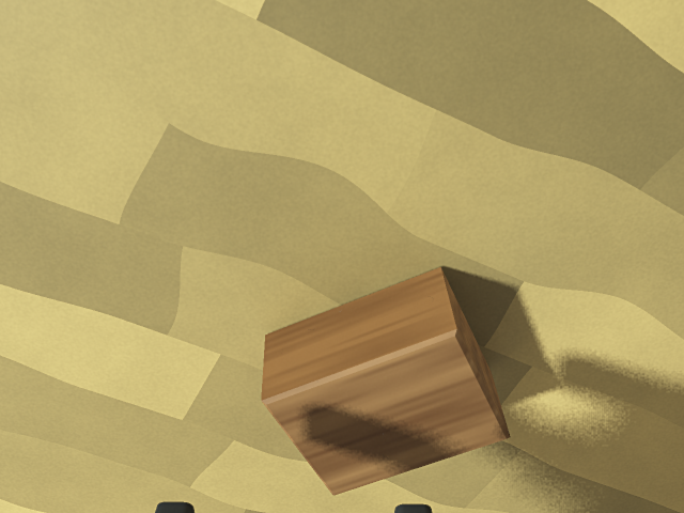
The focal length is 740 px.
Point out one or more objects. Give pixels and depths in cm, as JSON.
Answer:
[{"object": "block", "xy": [383, 385], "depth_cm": 14.5}]

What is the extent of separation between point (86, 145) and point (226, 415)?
75mm

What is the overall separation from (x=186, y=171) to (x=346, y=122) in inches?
1.25

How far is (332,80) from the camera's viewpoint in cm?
13.1

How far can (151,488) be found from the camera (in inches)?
7.60

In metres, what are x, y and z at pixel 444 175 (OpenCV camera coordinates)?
(0.020, -0.016, 0.143)

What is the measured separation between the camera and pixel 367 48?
0.128 metres

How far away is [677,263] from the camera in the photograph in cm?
15.8

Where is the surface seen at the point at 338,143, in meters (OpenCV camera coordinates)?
(-0.001, -0.021, 0.138)

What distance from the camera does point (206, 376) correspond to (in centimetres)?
17.1

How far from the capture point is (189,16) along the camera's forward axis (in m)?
0.124

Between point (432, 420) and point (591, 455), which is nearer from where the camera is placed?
point (432, 420)

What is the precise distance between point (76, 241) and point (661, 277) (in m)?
0.122

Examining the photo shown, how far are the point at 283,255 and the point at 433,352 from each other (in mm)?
36

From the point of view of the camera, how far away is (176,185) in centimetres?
14.2

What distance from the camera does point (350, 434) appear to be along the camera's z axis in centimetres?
15.3

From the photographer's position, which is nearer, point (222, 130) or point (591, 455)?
point (222, 130)
